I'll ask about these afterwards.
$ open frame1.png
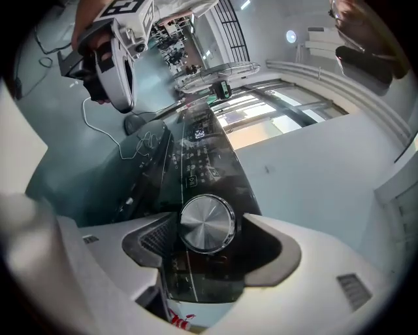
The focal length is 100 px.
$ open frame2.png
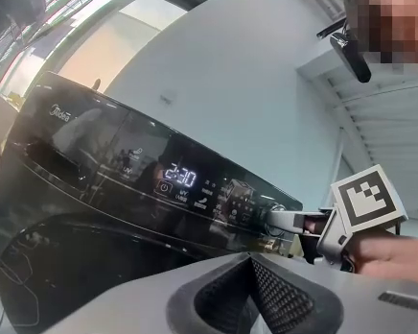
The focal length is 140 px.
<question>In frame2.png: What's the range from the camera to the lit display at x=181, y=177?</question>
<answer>Around 20.3cm</answer>
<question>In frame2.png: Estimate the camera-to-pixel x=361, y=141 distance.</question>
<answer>Around 161.9cm</answer>
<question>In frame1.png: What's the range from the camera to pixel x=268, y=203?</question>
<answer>Around 73.3cm</answer>
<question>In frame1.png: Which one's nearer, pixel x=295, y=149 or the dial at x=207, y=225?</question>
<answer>The dial at x=207, y=225</answer>
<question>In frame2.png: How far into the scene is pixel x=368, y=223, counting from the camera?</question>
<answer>Around 7.9cm</answer>
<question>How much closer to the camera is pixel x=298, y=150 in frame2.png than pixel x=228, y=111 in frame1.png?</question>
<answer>119.4cm</answer>
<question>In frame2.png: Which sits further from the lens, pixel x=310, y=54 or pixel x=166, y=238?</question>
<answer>Pixel x=310, y=54</answer>
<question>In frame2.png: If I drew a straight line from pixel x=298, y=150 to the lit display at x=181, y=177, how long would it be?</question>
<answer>Around 142.9cm</answer>
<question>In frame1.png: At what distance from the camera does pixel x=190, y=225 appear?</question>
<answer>Around 9.0cm</answer>
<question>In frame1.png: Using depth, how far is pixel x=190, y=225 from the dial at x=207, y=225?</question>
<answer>Around 1.7cm</answer>
